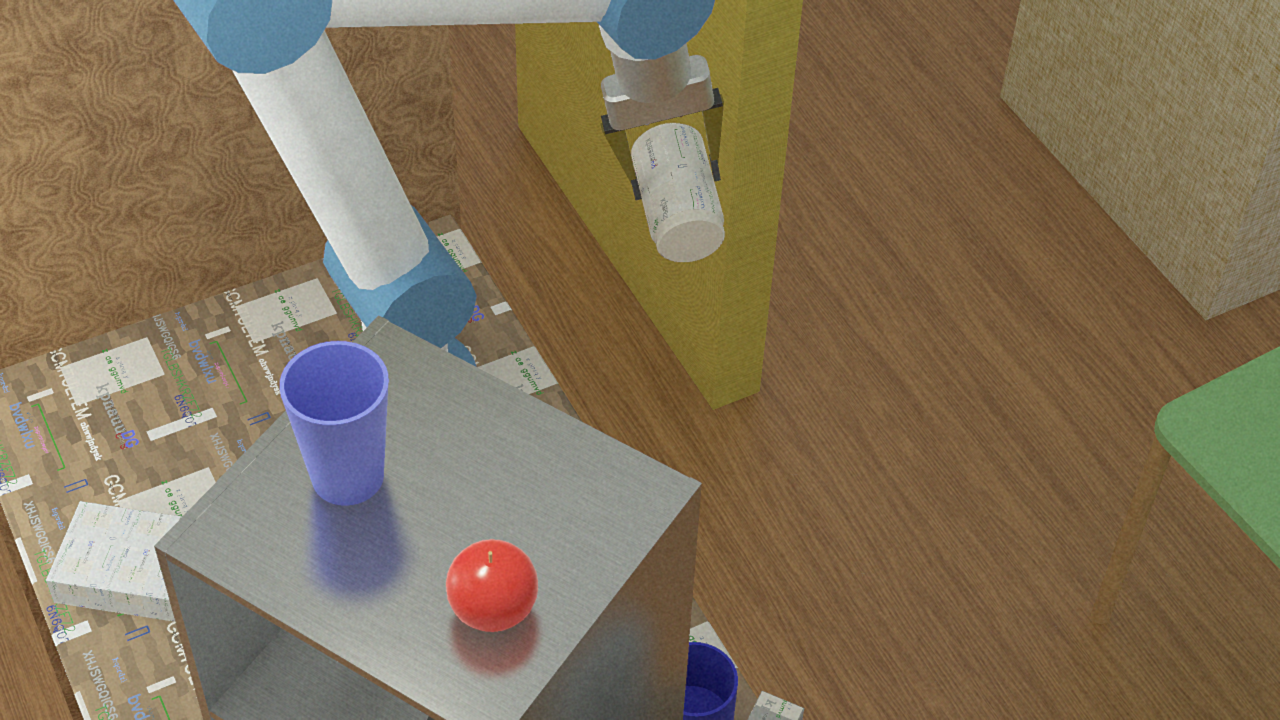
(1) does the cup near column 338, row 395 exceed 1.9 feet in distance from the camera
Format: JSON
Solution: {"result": true}
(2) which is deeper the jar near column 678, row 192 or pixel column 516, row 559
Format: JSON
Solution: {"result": "jar near column 678, row 192"}
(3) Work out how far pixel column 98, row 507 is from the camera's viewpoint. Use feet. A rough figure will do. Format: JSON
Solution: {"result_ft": 6}
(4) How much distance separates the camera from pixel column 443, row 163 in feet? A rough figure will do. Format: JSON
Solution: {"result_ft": 7}
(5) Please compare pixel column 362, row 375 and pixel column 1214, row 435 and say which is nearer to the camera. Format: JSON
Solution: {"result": "pixel column 362, row 375"}
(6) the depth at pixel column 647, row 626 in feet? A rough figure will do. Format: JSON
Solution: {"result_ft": 5}
